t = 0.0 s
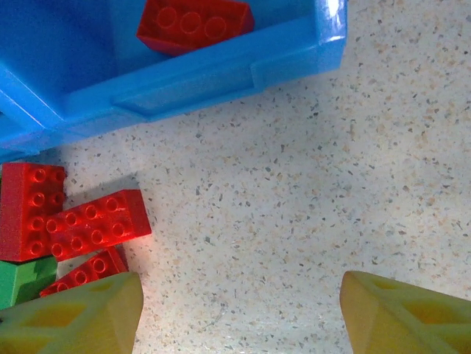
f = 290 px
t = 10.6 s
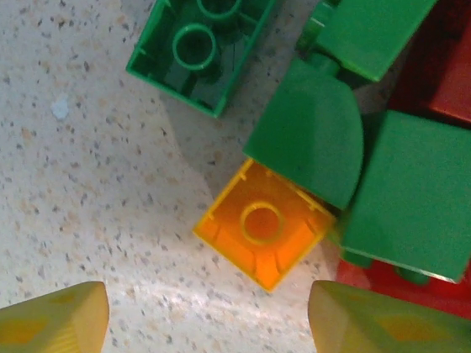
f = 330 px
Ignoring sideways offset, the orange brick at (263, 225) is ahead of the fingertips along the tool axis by 17 millimeters.
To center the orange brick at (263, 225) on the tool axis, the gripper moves 17 millimeters right and 13 millimeters up.
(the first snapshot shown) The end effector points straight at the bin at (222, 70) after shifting 8 millimeters left and 59 millimeters up.
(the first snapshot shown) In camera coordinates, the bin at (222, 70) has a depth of 130 millimeters.
